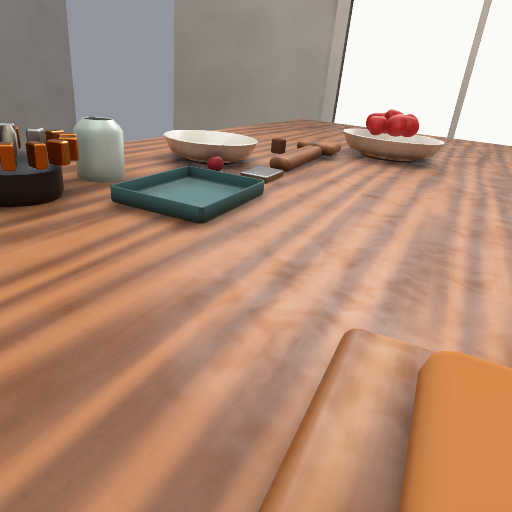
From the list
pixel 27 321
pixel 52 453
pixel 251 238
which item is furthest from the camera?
pixel 251 238

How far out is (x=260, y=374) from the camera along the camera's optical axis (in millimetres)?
237

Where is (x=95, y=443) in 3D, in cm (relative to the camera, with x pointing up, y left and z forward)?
(-8.7, 7.4, 18.4)

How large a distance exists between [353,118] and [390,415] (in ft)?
7.465

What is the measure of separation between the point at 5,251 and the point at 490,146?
1.750 m

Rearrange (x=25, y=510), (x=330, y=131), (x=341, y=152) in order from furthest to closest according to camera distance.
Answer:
(x=330, y=131) > (x=341, y=152) > (x=25, y=510)

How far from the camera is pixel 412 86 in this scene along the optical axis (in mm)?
2067

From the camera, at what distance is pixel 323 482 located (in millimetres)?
152

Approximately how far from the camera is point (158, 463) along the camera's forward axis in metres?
0.178

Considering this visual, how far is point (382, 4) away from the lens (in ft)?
6.576

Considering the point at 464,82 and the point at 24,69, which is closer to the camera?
the point at 464,82

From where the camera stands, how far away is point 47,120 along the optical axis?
3586 millimetres

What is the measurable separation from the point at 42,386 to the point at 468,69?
2287 mm

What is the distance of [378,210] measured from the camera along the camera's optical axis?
58.8cm

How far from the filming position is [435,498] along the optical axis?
11.9cm

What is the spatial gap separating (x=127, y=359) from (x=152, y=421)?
5.2cm

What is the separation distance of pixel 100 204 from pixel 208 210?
5.65 inches

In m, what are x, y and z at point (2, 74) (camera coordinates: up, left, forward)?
(1.429, 1.996, 3.138)

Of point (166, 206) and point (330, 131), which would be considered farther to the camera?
point (330, 131)

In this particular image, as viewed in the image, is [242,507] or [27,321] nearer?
[242,507]

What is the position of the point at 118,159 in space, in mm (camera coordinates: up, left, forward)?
(145, 206, 597)

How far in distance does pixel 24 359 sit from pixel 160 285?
11.5 cm

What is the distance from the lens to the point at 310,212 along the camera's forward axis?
1.798ft
